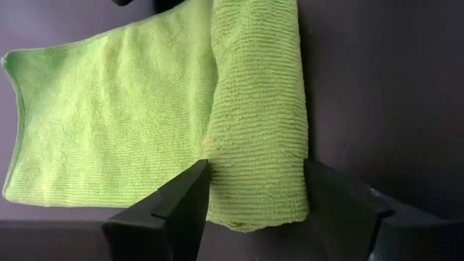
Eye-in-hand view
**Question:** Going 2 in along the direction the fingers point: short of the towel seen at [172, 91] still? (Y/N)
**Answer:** Y

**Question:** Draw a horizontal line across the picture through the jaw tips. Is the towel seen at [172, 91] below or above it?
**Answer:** The towel seen at [172, 91] appears above the jaw tips in the picture.

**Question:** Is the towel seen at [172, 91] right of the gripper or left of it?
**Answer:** Left, judging by the image.

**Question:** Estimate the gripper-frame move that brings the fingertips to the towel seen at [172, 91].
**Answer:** You'd move 2.0 in left, 1.1 in up and 2.5 in forward.

